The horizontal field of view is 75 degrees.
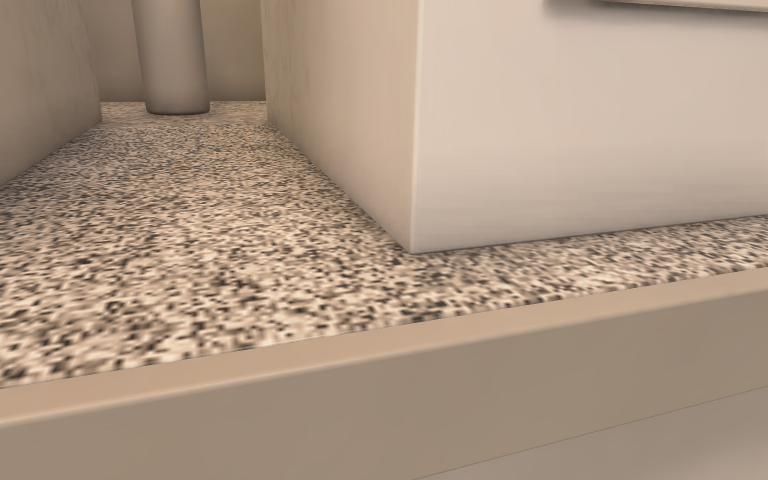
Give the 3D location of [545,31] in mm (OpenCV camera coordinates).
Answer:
(63, -81, 193)

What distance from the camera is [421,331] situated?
151mm

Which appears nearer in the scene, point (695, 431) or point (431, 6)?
point (431, 6)

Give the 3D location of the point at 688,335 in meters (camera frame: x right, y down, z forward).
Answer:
(0.110, 0.034, 0.180)

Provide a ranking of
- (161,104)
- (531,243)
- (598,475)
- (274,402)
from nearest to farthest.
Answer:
(274,402) → (531,243) → (598,475) → (161,104)

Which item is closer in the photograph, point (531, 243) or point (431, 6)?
point (431, 6)

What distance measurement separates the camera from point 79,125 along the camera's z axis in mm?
499

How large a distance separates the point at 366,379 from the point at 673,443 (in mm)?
335

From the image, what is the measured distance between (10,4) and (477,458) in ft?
1.36

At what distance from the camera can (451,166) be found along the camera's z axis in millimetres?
199

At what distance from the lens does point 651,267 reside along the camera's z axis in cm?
20.1

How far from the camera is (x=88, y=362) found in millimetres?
132

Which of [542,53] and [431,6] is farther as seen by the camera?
[542,53]

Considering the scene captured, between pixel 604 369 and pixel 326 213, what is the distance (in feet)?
0.50

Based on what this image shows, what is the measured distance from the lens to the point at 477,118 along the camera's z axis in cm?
19.6

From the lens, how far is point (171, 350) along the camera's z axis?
5.46 inches

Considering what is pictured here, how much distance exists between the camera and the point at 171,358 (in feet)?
0.45

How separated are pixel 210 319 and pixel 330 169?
0.19m

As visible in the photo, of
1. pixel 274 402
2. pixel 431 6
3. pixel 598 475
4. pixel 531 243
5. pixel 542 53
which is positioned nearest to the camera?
pixel 274 402

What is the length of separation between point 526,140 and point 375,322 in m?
0.10

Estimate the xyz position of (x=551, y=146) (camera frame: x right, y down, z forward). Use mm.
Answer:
(71, -40, 212)

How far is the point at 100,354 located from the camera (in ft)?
0.45

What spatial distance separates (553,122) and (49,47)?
0.43 metres
